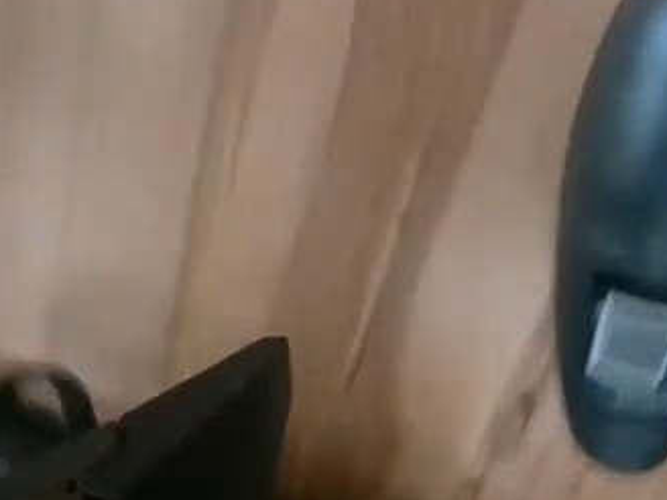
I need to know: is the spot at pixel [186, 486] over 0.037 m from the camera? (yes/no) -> Yes
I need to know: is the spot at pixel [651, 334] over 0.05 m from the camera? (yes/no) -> Yes
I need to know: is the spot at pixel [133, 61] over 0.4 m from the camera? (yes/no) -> No
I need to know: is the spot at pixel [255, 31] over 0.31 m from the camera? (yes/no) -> No
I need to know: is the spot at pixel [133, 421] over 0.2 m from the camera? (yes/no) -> No
